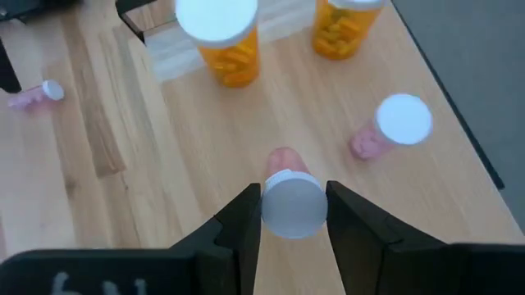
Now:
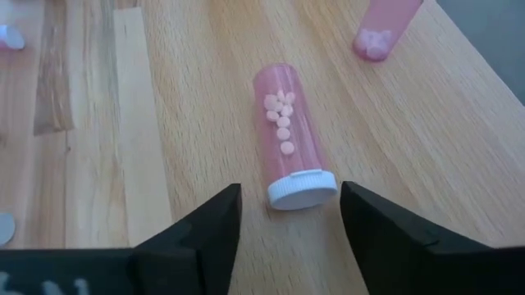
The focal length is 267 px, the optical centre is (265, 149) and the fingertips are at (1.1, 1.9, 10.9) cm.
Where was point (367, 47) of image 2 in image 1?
[362, 152]
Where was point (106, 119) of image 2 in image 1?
[149, 157]
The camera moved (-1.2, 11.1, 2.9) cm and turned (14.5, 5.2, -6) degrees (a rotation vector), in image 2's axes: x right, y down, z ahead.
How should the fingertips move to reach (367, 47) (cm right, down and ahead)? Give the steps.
Same point in image 1: (362, 152)
Lens distortion: small
Without the rotation = (362, 152) rotated by (-14.5, -5.2, 6) degrees = (334, 229)
Parallax in y = 229 - 47 = 182 px
Pixels from centre = 229 - 149 = 80 px
Depth = (focal length * move down - pixels from centre * move ahead) / parallax = (267 * 11.1 - 80 * 2.9) / 182 = (2963.7 - 232) / 182 = 2731.7 / 182 = 15.0 cm
Right of the camera = (x - centre x) * depth / focal length = (367 - 265) * 15.0 / 267 = 5.7 cm
Down from the camera = (y - centre y) * depth / focal length = (47 - 149) * 15.0 / 267 = -5.7 cm
Offset = (right, down, depth) - fingertips = (5.7, -5.7, 15.0) - (1.1, 1.9, 10.9) = (4.6, -7.6, 4.1) cm
Would closing now pinch that exact spot? no
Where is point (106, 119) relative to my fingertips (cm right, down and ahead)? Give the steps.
Same point in image 1: (149, 157)
Lens distortion: small
Without the rotation = (149, 157) rotated by (-14.5, -5.2, 6) degrees = (110, 214)
Parallax in y = 214 - 119 = 95 px
Pixels from centre = 214 - 149 = 65 px
Depth = (focal length * move down - pixels from centre * move ahead) / parallax = (267 * 11.1 - 65 * 2.9) / 95 = (2963.7 - 188.5) / 95 = 2775.2 / 95 = 29.2 cm
Right of the camera ~ -17.7 cm
Down from the camera ~ -3.3 cm
Offset = (right, down, depth) - fingertips = (-17.7, -3.3, 29.2) - (1.1, 1.9, 10.9) = (-18.8, -5.2, 18.3) cm
Would closing now pinch that exact spot? no
